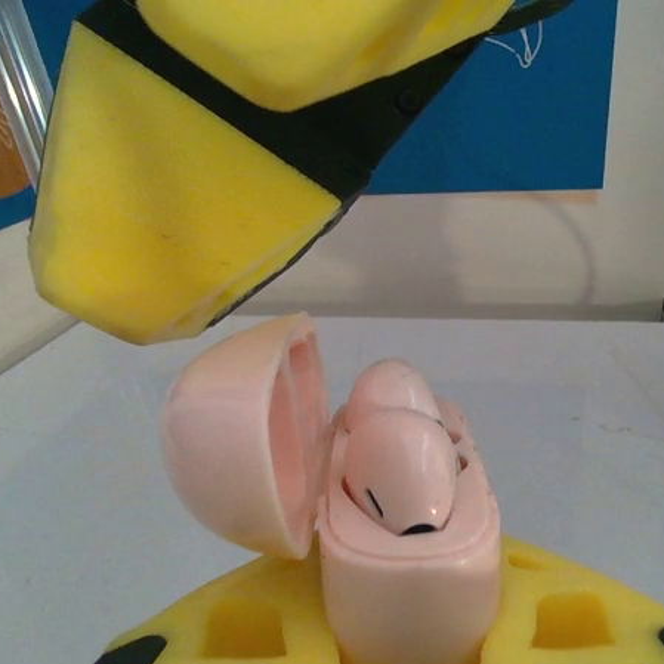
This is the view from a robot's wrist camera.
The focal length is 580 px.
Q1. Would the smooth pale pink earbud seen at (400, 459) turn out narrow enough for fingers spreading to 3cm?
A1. yes

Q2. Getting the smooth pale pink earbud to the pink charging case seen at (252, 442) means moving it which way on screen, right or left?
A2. left

